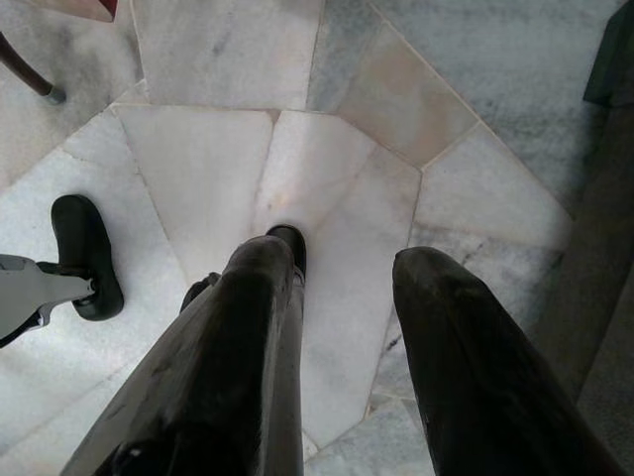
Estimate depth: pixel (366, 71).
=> 60.2cm
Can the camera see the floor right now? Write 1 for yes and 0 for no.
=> 1
